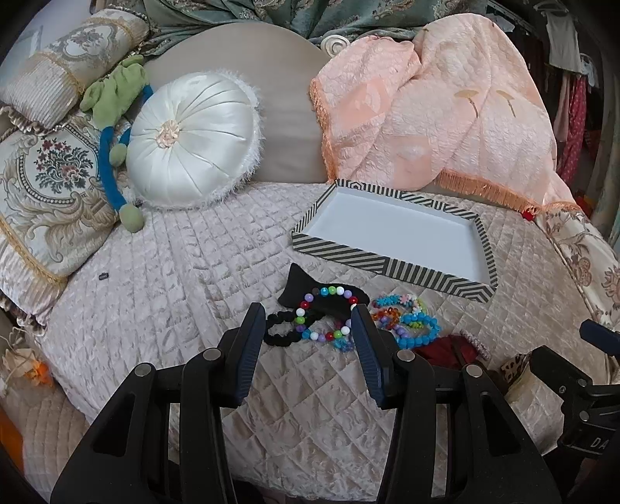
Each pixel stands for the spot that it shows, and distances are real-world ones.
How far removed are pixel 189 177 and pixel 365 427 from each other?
54.3cm

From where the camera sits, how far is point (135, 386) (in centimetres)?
5.3

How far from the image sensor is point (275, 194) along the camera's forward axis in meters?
0.562

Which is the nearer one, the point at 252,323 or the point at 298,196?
the point at 252,323

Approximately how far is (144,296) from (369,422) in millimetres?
359

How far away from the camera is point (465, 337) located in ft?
0.710

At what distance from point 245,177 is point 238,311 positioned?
13.07 inches

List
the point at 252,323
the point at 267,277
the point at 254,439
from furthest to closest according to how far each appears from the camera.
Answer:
the point at 267,277, the point at 254,439, the point at 252,323

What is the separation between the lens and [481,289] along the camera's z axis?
0.274 meters

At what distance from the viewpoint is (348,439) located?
0.182 meters

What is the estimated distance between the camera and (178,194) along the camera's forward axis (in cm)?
47.9

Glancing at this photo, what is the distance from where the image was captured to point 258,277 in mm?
349

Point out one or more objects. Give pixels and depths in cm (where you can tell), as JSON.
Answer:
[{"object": "blue bead bracelet", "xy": [420, 330]}, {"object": "empty striped tray", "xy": [387, 267], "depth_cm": 32.8}, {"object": "multicolour bead bracelet", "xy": [336, 290]}, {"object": "round white cushion", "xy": [190, 140], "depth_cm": 45.1}, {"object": "green plush toy", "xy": [116, 97]}, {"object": "black scrunchie", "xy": [279, 333], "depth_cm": 27.1}]

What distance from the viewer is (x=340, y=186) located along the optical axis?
526mm

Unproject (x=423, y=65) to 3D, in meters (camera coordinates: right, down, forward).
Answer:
(0.319, -0.517, 0.444)

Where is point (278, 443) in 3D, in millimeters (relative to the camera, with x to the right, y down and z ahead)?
(-28, 188, 182)

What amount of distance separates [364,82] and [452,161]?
0.954ft

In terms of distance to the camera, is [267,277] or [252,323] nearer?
[252,323]
